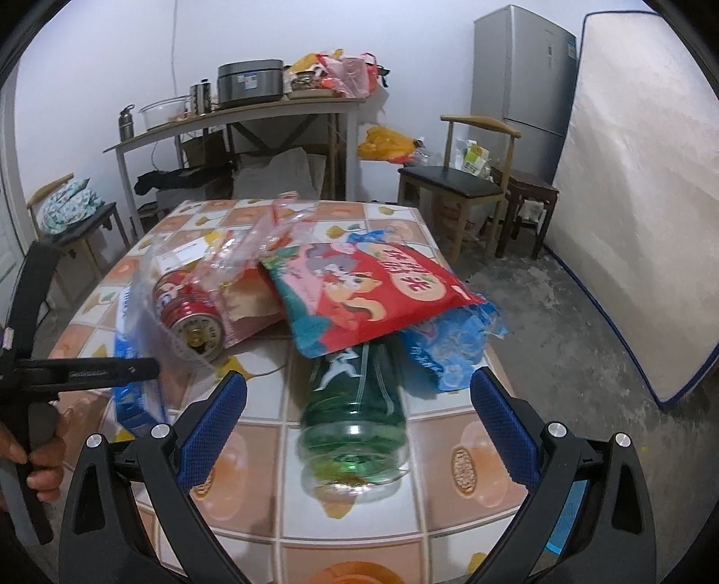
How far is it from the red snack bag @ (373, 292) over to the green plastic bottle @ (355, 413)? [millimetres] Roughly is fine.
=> Roughly 100 mm
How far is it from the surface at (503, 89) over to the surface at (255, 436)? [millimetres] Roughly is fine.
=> Roughly 2006 mm
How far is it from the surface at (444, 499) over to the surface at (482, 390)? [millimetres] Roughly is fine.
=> Roughly 119 mm
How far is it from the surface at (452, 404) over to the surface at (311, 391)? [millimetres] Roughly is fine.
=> Roughly 122 mm
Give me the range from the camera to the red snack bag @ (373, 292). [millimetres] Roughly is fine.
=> Roughly 215 mm
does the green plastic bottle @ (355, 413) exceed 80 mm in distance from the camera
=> Yes
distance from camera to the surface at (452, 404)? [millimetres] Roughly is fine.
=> Roughly 212 mm
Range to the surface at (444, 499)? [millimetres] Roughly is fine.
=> Roughly 148 mm
